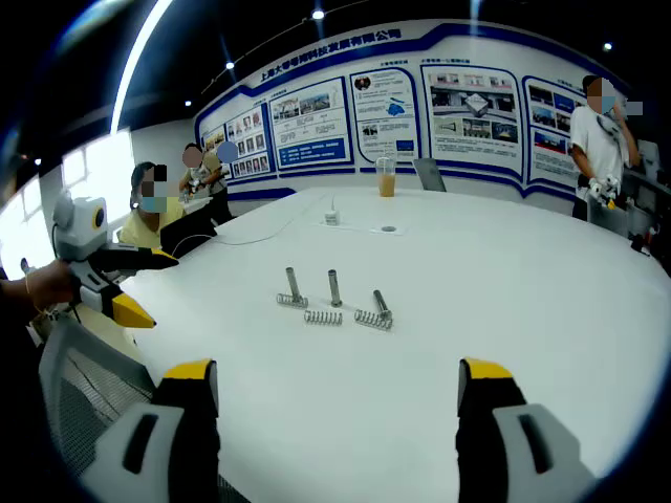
**Question:** Is the point at column 222, row 101 less than 100 cm from the camera?
A) No
B) Yes
**Answer:** A) No

**Question:** Please tell me the depth of the point at column 386, row 190 as seen from the camera.
A) 37.6 cm
B) 58.2 cm
C) 90.0 cm
**Answer:** C) 90.0 cm

**Question:** Between the point at column 226, row 423 and the point at column 306, row 249, how far is it?
A) 41.2 cm
B) 23.5 cm
C) 72.1 cm
D) 126.3 cm
**Answer:** A) 41.2 cm

